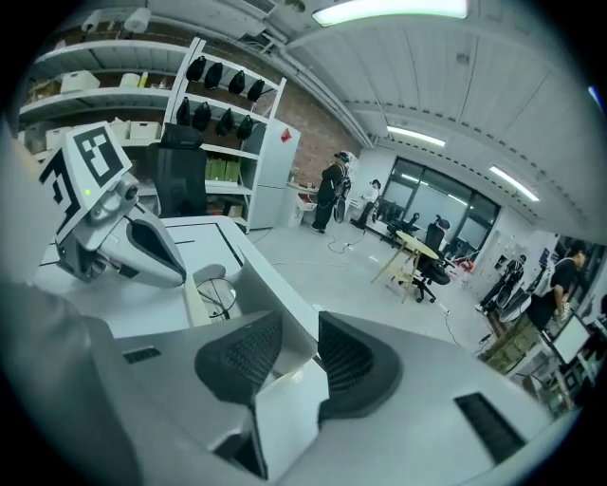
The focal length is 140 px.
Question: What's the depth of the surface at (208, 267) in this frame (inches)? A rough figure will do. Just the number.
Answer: 8

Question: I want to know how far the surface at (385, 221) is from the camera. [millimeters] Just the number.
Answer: 4028

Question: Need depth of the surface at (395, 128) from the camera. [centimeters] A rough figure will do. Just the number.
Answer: 216

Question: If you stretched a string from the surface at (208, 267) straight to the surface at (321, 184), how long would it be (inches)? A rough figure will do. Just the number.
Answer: 101

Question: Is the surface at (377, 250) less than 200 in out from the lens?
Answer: Yes.

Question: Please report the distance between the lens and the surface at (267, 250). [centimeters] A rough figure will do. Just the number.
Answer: 174

